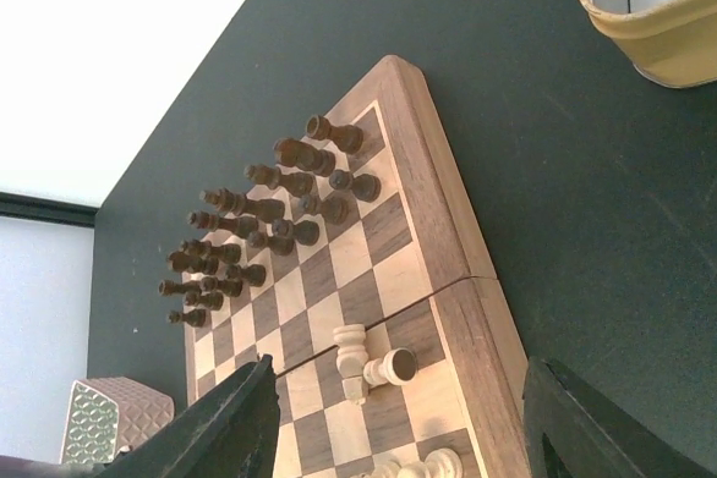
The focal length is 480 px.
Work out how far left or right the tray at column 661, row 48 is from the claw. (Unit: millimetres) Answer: 88 millimetres right
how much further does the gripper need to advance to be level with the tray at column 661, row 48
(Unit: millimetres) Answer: 99 millimetres
